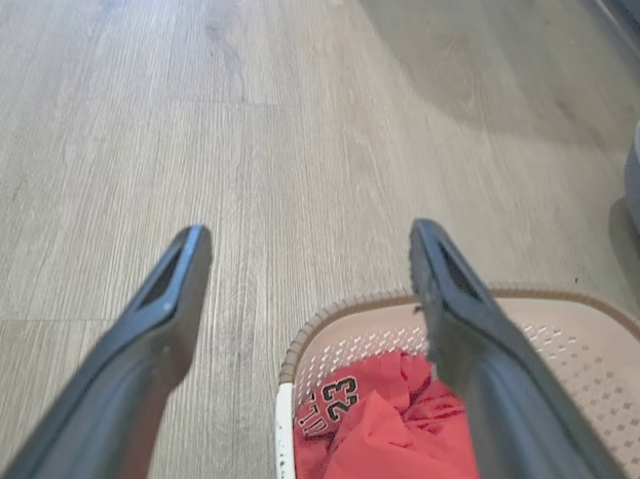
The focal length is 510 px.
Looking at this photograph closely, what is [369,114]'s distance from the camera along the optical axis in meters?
0.701

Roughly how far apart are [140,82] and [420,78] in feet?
1.382

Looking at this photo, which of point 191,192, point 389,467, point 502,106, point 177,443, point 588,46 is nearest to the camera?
point 389,467

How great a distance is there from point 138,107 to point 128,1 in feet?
0.797

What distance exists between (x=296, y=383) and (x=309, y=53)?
0.548 metres

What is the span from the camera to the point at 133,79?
2.214 ft

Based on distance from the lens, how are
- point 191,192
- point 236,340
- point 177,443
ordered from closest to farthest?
point 177,443 → point 236,340 → point 191,192

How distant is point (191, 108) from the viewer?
0.661 metres

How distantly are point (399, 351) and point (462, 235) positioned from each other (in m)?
0.222

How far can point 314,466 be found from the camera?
41.7 cm

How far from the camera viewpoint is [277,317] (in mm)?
529

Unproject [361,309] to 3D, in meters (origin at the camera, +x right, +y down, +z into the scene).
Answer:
(0.030, 0.051, 0.382)

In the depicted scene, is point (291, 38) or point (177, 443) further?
point (291, 38)

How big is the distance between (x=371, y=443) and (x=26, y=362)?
1.066ft

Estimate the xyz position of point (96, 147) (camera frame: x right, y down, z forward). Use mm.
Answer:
(-279, -116, 610)

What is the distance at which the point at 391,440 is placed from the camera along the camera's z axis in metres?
0.393

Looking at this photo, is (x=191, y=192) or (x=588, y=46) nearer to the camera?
(x=191, y=192)

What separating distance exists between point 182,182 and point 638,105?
739 millimetres

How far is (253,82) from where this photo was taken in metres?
0.704

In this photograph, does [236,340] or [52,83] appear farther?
[52,83]

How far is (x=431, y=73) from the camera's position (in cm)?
76.8

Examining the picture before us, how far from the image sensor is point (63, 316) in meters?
0.503

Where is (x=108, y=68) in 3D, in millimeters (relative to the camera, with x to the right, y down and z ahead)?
(-301, -243, 679)
